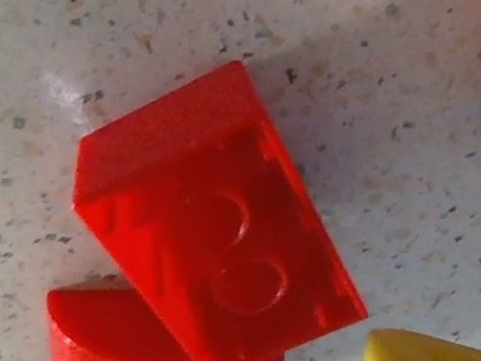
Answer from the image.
The depth at the red lego near (x=189, y=191) is 9.4 centimetres.
End to end, the red lego near (x=189, y=191) spans about 5.0 centimetres.
In reality, the red lego near (x=189, y=191) is 3.2 centimetres wide.
